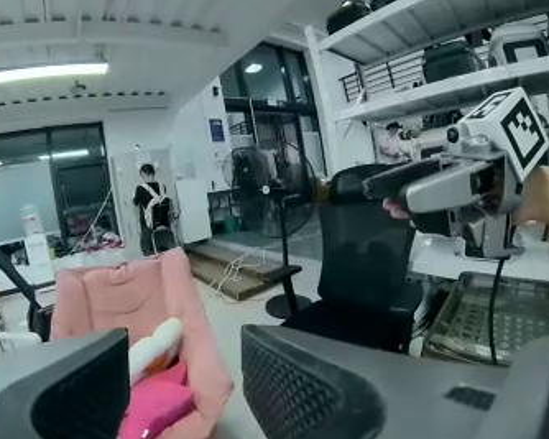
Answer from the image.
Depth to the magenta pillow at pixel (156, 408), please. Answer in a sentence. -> Its depth is about 56 cm.
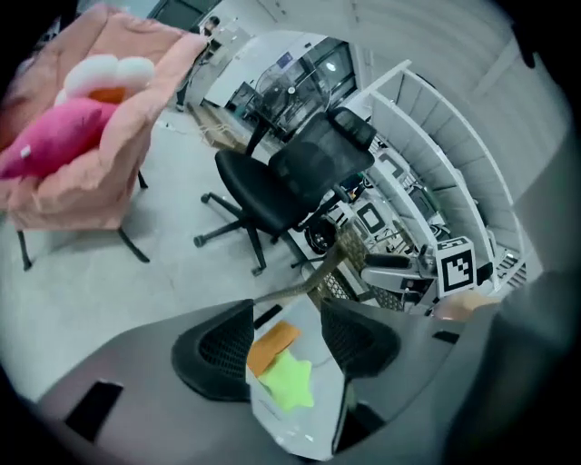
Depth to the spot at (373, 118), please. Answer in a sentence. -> Its depth is about 96 cm.
